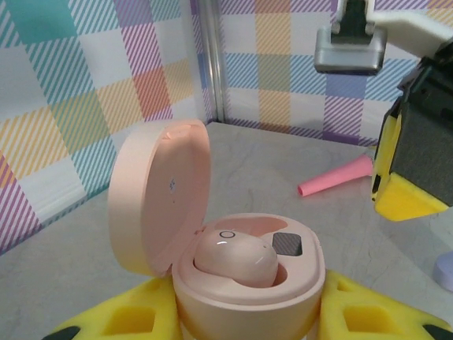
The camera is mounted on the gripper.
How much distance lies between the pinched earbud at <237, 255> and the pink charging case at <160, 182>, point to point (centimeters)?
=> My estimate is 2.8cm.
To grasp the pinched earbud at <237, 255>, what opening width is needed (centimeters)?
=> The pinched earbud at <237, 255>: about 1.2cm.
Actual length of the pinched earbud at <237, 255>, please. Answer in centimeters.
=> Somewhere around 2.1cm.
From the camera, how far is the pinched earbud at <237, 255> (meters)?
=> Estimated at 0.072m.
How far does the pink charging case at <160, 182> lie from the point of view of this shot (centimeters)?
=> Approximately 8.0cm.
